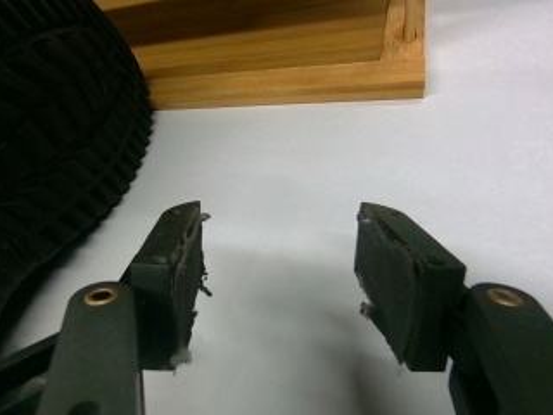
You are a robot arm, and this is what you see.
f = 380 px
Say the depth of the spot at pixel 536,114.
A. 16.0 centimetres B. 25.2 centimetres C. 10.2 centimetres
A. 16.0 centimetres
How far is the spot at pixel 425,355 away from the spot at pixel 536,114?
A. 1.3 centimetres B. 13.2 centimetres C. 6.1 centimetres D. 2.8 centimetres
B. 13.2 centimetres
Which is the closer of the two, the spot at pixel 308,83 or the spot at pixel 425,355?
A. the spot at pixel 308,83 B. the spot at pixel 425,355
B. the spot at pixel 425,355
